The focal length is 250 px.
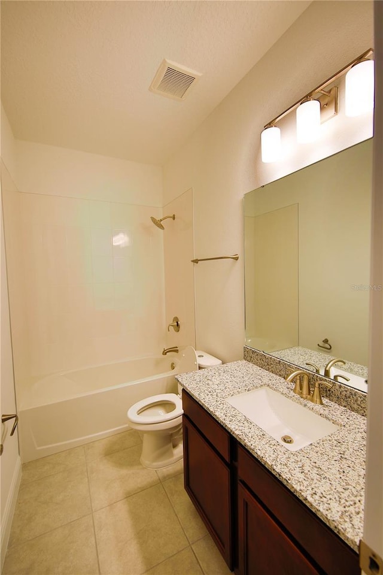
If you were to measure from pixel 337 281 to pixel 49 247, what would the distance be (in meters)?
2.55

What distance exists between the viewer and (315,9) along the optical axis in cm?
117

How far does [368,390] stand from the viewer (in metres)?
0.37

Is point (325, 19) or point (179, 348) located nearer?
point (325, 19)

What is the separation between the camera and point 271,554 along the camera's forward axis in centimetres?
83

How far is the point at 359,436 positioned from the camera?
90 cm

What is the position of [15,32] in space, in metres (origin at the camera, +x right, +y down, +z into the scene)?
(-0.93, -1.34, 1.30)

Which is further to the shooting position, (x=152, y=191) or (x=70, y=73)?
(x=152, y=191)

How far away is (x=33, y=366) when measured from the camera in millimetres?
2441

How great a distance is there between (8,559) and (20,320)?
153 cm

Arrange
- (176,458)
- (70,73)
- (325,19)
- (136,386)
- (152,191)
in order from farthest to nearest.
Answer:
(152,191), (136,386), (176,458), (70,73), (325,19)

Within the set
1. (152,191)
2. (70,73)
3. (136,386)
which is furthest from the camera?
(152,191)

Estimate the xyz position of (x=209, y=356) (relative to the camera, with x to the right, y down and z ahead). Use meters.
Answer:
(0.15, 0.58, 2.06)

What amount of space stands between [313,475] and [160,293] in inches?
99.9

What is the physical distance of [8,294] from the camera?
184 cm

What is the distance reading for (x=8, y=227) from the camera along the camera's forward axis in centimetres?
192

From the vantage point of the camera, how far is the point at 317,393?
1137 mm

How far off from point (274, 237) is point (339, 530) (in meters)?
1.28

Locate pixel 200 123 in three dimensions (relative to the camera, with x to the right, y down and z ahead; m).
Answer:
(0.08, -1.43, 2.14)

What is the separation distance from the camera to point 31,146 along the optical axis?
238cm

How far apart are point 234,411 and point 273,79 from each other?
71.2 inches

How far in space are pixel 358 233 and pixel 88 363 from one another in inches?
106

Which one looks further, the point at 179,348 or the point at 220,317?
the point at 179,348
